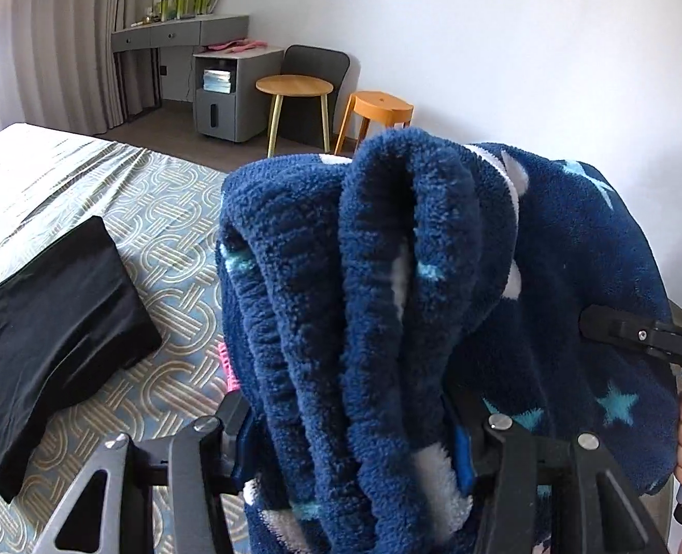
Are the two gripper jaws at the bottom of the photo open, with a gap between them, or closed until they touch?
The jaws are open, with a gap between them.
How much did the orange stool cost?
Can't tell from the photo.
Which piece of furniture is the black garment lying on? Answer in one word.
Bed
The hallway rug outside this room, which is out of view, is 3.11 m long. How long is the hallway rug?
The hallway rug is 3.11 m long.
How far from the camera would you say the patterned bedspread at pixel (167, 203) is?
38.0 centimeters, roughly.
